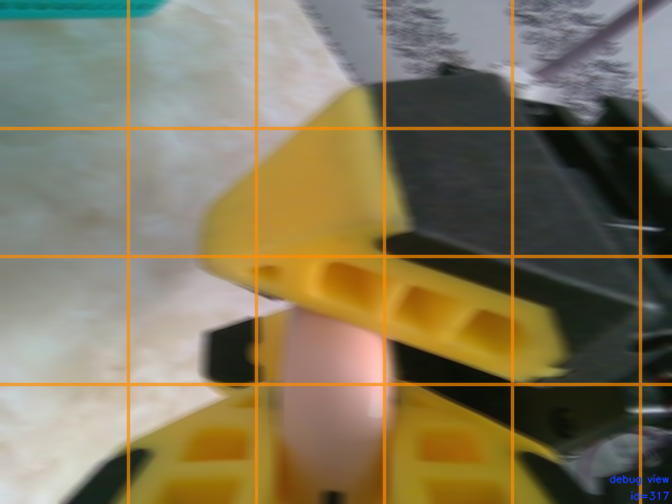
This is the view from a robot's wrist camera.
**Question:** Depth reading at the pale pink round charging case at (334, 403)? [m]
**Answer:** 0.065 m

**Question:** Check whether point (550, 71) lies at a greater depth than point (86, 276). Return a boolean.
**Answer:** false

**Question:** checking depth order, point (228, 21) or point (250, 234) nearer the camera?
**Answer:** point (250, 234)

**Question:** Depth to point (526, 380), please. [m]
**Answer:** 0.069 m

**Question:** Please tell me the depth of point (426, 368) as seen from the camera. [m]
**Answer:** 0.130 m

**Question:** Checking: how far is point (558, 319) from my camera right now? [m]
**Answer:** 0.058 m

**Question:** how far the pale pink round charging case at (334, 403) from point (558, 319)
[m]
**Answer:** 0.035 m

